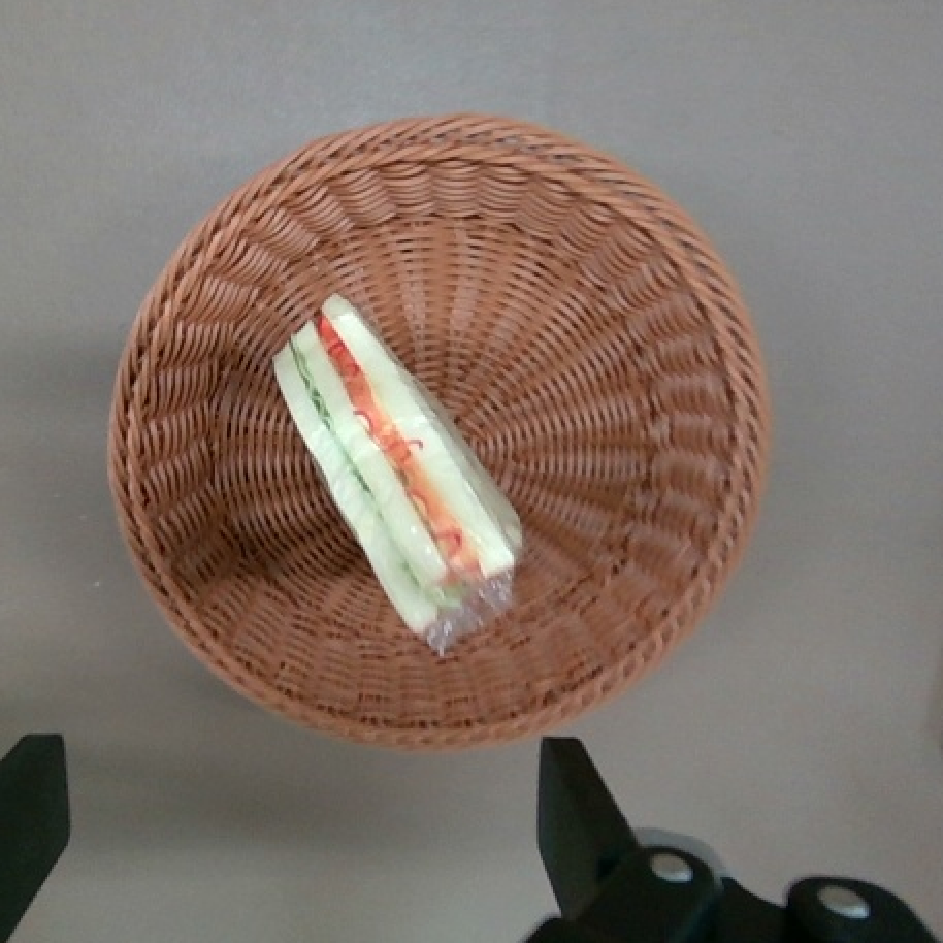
1. What distance is the basket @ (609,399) from the camera at?
39.0 cm
2. How far in front of the end effector tip, along its axis, is the sandwich?
15.8 cm
3. Per the end effector's camera, does it need to go up or down to point at the basket?
up
4. How should I move — left/right, up/down — so the gripper aims at the sandwich?
2.2 cm right, 3.4 cm up
5. Is the basket on the gripper's right or left side?
right
